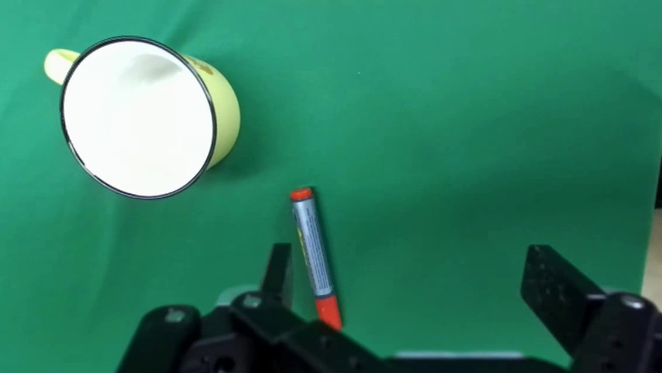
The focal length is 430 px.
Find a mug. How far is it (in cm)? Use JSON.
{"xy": [151, 118], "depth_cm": 33.9}
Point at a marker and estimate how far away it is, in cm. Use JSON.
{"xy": [302, 197], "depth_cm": 34.0}
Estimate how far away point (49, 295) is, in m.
0.39
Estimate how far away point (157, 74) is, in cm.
32.7
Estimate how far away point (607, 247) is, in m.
0.35
